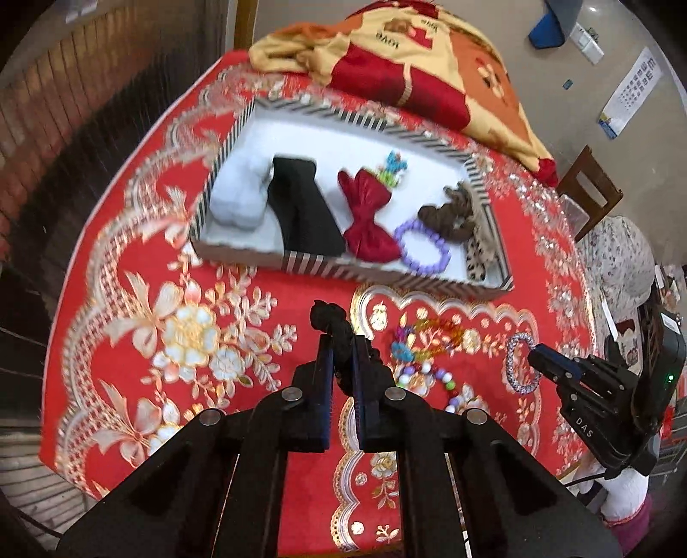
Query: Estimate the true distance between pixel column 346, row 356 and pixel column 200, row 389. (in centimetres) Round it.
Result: 14 cm
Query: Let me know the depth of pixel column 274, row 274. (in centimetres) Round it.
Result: 23 cm
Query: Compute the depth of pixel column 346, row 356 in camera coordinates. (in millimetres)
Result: 117 mm
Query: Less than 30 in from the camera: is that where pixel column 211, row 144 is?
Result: yes
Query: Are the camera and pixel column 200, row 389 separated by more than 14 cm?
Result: yes
